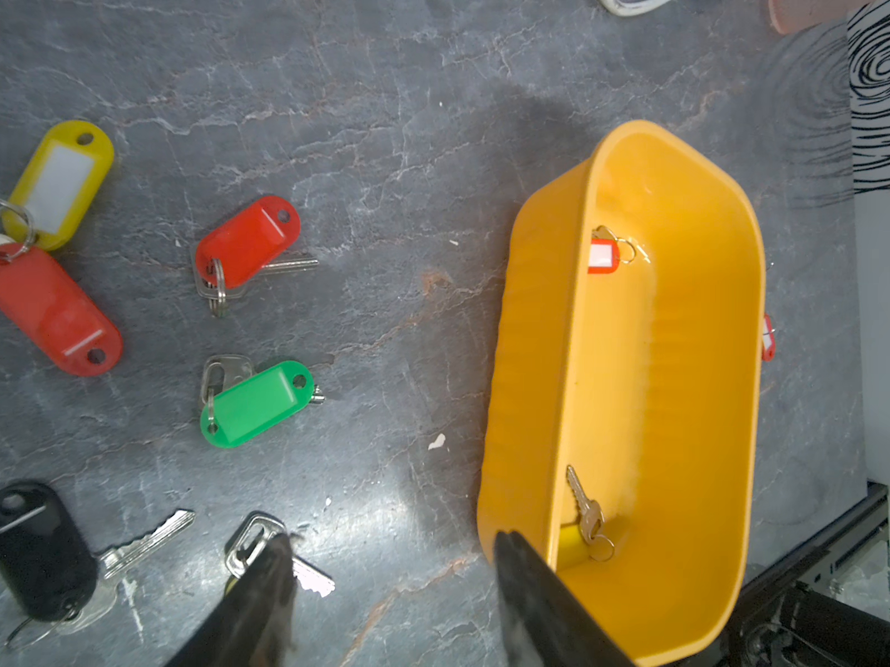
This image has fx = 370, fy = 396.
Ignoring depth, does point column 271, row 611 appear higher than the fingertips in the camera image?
no
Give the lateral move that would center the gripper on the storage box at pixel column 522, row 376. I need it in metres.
right: 0.063
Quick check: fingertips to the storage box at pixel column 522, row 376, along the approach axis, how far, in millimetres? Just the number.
95
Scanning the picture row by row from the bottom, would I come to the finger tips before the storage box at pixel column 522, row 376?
yes
